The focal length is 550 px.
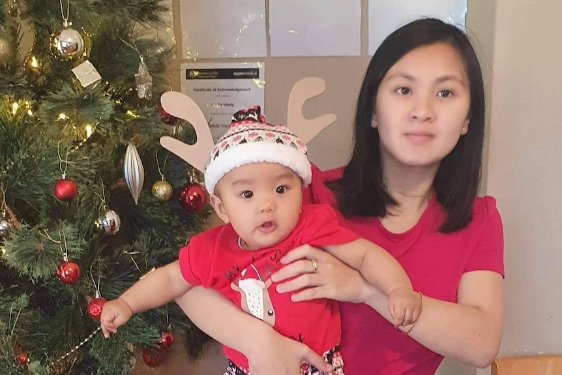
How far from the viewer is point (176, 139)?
1.34 meters

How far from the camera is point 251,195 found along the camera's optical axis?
1.03m

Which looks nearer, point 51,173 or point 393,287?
point 393,287

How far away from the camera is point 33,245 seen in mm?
1165

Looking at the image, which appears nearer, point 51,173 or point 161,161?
point 51,173

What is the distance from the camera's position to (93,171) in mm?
1234

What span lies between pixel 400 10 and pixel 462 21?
0.19 metres

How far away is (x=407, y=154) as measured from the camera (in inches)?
46.7

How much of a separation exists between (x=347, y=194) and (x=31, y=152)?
28.0 inches

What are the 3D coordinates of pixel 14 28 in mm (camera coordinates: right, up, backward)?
(-597, 357, -1228)

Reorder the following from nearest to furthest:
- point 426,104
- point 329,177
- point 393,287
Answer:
1. point 393,287
2. point 426,104
3. point 329,177

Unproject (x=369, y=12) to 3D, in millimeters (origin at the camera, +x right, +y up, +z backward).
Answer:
(285, 564, -1767)

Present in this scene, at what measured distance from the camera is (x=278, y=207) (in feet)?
3.31

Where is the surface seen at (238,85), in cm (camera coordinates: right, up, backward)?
(-14, 35, -186)

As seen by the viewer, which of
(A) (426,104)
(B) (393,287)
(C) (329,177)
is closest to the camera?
(B) (393,287)

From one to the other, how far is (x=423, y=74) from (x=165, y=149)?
668mm

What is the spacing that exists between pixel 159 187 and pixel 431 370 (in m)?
0.79

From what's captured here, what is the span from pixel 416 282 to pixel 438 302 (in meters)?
0.14

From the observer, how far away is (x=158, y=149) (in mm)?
1419

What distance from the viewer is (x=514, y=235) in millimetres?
1660

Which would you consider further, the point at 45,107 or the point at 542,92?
the point at 542,92

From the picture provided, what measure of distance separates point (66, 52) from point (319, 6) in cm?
88

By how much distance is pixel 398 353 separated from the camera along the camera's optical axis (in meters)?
1.21
